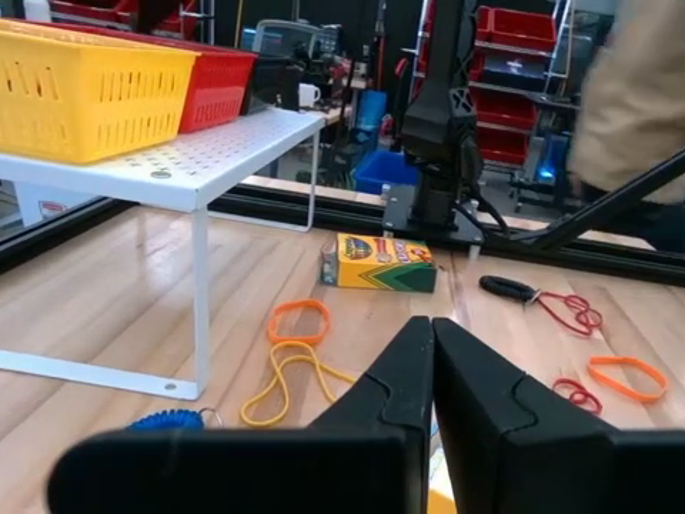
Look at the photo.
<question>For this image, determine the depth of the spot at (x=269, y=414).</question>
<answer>288 millimeters.</answer>
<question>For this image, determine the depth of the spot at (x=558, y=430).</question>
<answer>55 millimeters.</answer>
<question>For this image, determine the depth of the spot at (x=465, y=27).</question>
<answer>475 millimeters.</answer>
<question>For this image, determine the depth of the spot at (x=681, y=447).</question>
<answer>32 millimeters.</answer>
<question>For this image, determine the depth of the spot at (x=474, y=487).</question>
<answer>70 millimeters.</answer>
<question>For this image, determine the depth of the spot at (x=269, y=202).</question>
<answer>592 millimeters.</answer>
